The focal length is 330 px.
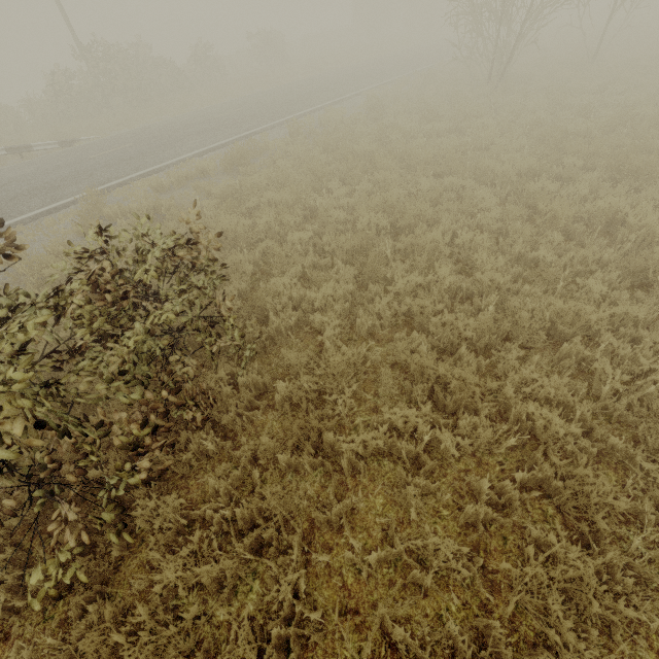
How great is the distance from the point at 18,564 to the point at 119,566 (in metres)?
1.01

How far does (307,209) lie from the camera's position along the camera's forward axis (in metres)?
8.09

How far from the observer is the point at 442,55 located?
76.2 ft

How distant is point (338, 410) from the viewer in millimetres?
3805

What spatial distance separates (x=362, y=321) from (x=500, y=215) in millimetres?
3976

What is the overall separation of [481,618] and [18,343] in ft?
14.8

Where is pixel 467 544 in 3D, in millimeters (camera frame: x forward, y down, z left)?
(3043, 1983, -1279)

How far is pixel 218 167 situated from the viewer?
11172 millimetres

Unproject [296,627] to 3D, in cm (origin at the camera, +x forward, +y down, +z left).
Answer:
(269, 243, 27)

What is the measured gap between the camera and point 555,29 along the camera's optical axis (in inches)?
1008

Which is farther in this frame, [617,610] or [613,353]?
[613,353]

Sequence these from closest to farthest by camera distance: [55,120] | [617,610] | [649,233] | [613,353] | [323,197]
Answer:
[617,610] < [613,353] < [649,233] < [323,197] < [55,120]

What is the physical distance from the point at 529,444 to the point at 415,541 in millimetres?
1704

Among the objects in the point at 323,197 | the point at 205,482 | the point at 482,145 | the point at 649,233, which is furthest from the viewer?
the point at 482,145

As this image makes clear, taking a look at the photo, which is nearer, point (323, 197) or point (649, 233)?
point (649, 233)

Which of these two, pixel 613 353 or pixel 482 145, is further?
pixel 482 145

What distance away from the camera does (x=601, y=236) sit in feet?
20.6

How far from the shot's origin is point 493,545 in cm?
302

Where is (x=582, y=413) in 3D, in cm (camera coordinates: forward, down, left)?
(357, 91, -274)

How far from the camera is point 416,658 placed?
8.38 feet

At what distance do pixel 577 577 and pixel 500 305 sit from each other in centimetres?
369

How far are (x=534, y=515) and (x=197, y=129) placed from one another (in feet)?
56.6
